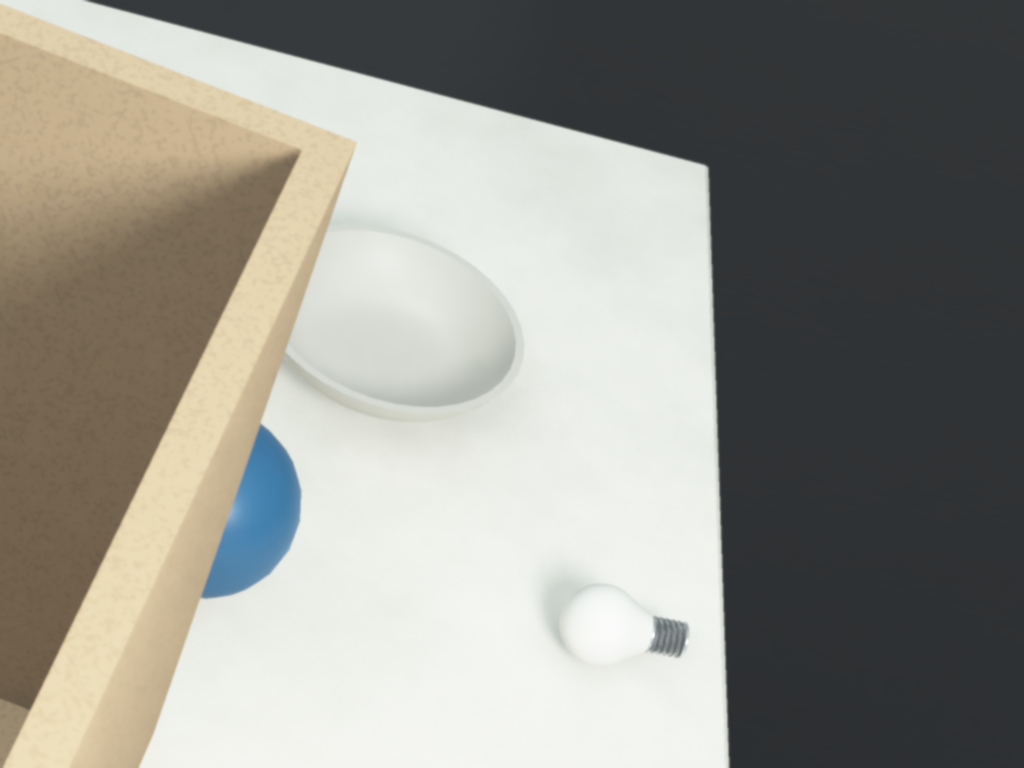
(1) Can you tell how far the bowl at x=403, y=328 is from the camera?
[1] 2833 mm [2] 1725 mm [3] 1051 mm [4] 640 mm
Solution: [3]
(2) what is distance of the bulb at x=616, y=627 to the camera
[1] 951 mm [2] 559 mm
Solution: [1]
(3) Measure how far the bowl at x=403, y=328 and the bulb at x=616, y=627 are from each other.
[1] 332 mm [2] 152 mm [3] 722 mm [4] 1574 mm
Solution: [2]
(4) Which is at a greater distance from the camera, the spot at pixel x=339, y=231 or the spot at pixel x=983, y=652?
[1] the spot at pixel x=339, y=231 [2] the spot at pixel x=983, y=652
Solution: [2]
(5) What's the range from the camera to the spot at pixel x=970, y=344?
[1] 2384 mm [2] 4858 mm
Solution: [1]
